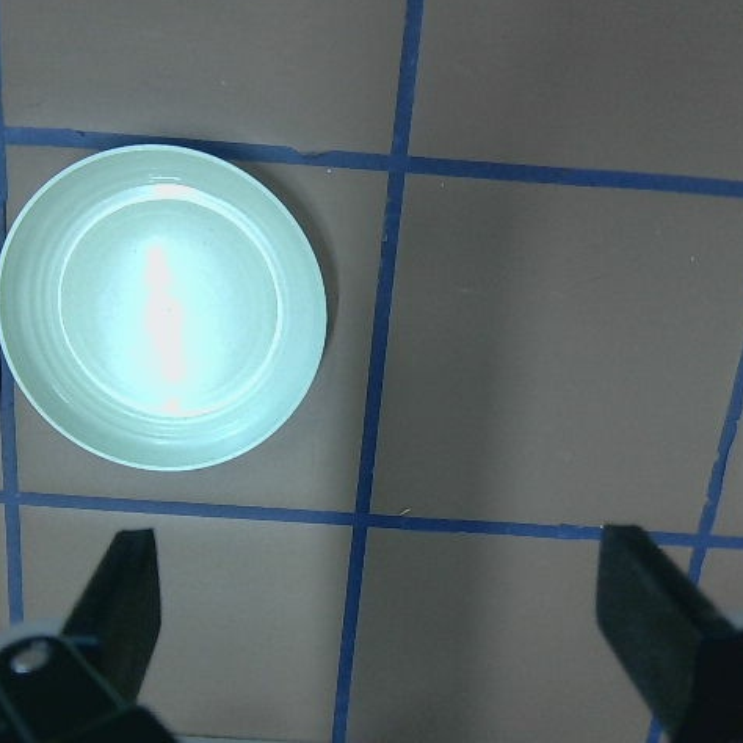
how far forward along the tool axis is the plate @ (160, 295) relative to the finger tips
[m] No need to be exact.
The remaining forward travel before the fingers are even with the plate @ (160, 295) is 0.30 metres.
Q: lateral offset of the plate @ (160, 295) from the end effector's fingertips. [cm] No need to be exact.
For the fingers to line up with the plate @ (160, 295), the hand should shift 12 centimetres left.
